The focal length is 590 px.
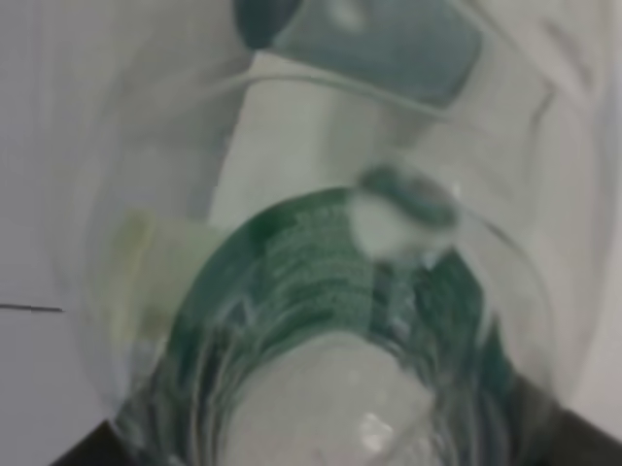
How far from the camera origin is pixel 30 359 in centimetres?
52.4

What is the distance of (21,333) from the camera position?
508mm

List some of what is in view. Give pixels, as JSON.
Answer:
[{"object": "clear ribbed bottle", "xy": [339, 388]}, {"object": "teal cup", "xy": [389, 44]}]

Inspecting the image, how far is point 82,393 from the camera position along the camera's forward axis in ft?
1.838

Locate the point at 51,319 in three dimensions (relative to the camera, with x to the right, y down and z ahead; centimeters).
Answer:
(-22.1, 7.8, 51.2)

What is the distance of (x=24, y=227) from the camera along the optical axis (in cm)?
46.7

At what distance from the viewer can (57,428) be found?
0.572 m

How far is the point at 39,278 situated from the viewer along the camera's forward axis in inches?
19.30

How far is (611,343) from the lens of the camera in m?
0.359

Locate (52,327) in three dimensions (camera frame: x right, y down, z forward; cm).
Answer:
(-22.3, 8.6, 51.7)

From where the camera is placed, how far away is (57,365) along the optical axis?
0.539 m
